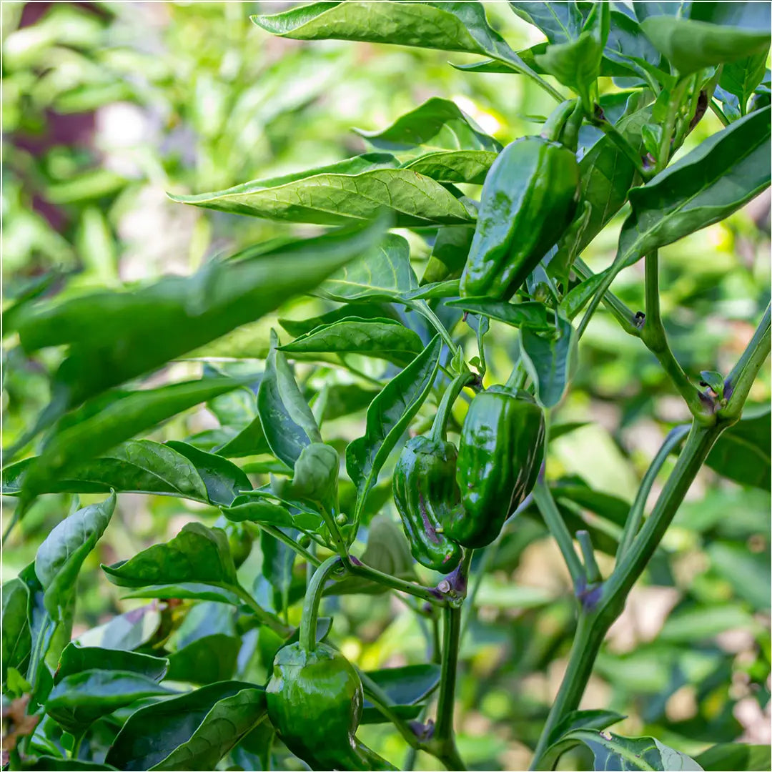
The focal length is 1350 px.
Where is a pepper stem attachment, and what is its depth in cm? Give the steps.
Location: (315, 601)
Opposite edges: (302, 647), (328, 557)
Span in pixels = √((328 − 302)² + (647 − 557)²) = 94 px
Physical span ≈ 3.9 cm
Distance from the camera = focal length × physical span ÷ span in pixels = 1350 × 3.9 ÷ 94 = 56.0 cm
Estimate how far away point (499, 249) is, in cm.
53.2
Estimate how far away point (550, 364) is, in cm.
50.8
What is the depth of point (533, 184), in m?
0.525
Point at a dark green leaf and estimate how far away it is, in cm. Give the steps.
Location: (341, 194)
Opposite edges: (172, 196), (459, 201)
Span in pixels = √((459 − 172)² + (201 − 196)²) = 287 px
Physical span ≈ 11.8 cm
Distance from the camera = focal length × physical span ÷ span in pixels = 1350 × 11.8 ÷ 287 = 55.5 cm
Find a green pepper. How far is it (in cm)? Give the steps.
Location: (522, 212)
Opposite edges: (483, 294), (570, 104)
Span in pixels = √((570 − 483)² + (294 − 104)²) = 209 px
Physical span ≈ 8.2 cm
Distance from the camera = focal length × physical span ÷ span in pixels = 1350 × 8.2 ÷ 209 = 53.0 cm
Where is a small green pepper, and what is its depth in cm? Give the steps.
Location: (495, 462)
Opposite edges: (472, 547), (517, 392)
Span in pixels = √((517 − 472)² + (547 − 392)²) = 161 px
Physical span ≈ 6.5 cm
Distance from the camera = focal length × physical span ÷ span in pixels = 1350 × 6.5 ÷ 161 = 54.5 cm
